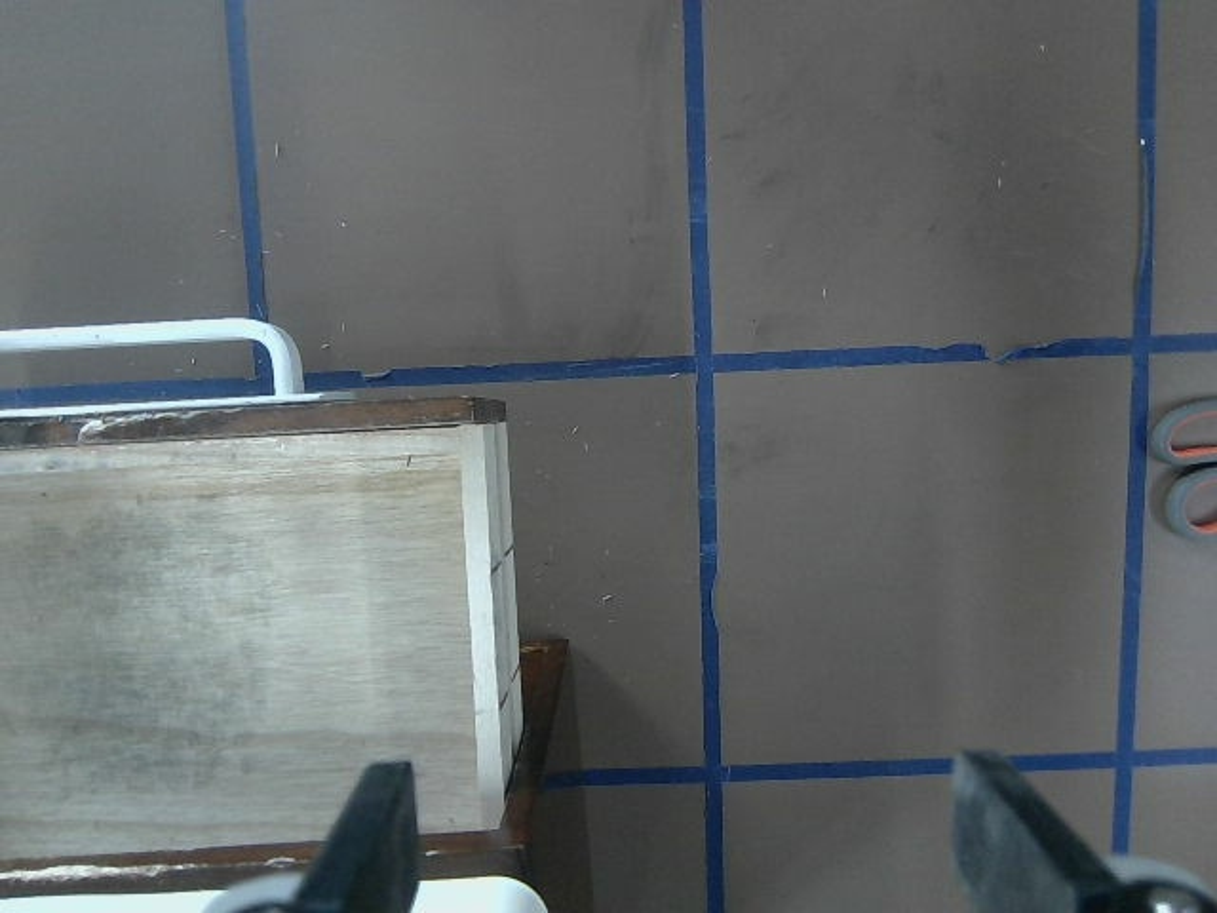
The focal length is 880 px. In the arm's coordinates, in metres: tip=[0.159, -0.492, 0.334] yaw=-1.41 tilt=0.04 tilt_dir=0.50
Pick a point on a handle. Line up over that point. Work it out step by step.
Handle: at (225, 328)
Spot straight below the gripper: (647, 522)
Error right in the image ~ -0.161 m
Error up in the image ~ 0.101 m
Image right, in the arm's axes = (cos(yaw), sin(yaw)) = (cos(-1.41), sin(-1.41)) = (0.160, -0.987)
Image up, in the arm's axes = (-sin(yaw), cos(yaw)) = (0.987, 0.160)
Move = error right * image right + error up * image up = -0.161 * (0.160, -0.987) + 0.101 * (0.987, 0.160) = (0.074, 0.175) m
Target = tip + move = (0.159, -0.492) + (0.074, 0.175) = (0.233, -0.317) m
Length of the move = sqrt(0.074**2 + 0.175**2) = 0.190 m
Lined up before the move (within 0.02 m)? 0.190 >= 0.02, so no
